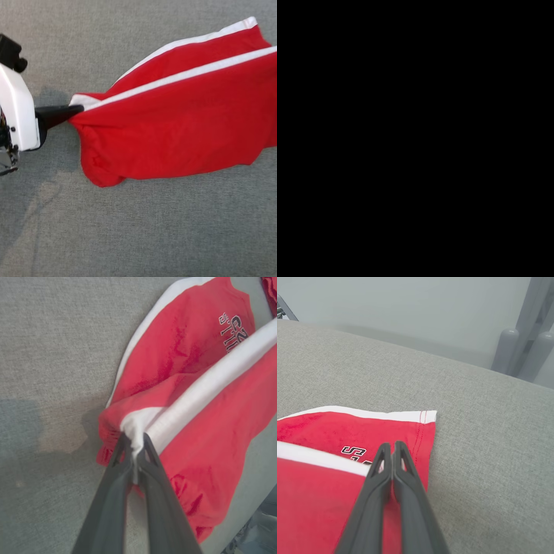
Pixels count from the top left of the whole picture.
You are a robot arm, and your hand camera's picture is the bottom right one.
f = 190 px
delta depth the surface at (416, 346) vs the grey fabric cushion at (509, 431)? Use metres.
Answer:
0.424
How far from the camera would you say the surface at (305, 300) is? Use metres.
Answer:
0.709
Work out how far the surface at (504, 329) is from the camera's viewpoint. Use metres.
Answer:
0.471
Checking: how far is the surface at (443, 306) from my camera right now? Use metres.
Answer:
0.485
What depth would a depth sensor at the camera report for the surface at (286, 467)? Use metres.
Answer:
0.150
